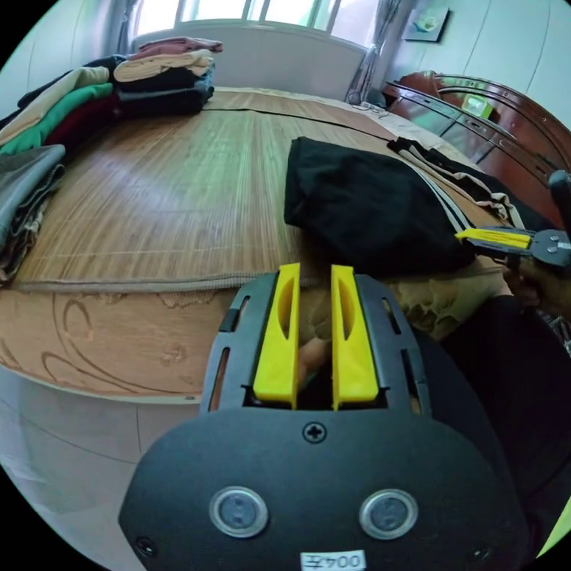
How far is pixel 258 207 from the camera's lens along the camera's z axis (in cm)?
22.7

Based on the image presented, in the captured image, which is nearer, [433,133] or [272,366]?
[272,366]

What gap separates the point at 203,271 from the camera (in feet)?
0.55

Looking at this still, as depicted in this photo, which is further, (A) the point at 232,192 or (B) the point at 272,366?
(A) the point at 232,192

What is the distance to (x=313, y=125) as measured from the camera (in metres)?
0.51

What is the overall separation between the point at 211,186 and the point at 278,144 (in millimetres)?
215

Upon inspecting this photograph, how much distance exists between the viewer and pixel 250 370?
70 millimetres

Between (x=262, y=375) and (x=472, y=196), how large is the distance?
2.448 ft

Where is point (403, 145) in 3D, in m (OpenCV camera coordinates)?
(0.375, -0.460, 0.512)

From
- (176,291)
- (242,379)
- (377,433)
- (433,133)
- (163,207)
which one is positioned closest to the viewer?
(377,433)

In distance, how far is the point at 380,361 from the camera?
0.223 feet

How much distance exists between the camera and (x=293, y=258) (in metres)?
0.19

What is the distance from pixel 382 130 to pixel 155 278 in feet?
3.39

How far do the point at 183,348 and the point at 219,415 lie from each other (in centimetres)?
12.8

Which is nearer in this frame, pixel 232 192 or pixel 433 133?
pixel 232 192

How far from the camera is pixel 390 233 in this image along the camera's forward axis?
17.7 cm

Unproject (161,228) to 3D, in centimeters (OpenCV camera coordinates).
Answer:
(-12.8, -5.5, 18.9)

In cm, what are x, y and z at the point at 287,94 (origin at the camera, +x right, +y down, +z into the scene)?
(-3.1, -114.7, 93.6)

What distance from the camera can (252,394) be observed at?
0.07 meters

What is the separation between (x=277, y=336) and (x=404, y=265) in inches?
6.45

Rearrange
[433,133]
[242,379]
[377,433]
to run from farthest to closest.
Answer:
[433,133] → [242,379] → [377,433]

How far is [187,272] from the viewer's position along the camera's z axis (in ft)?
0.54

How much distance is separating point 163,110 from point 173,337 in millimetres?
692
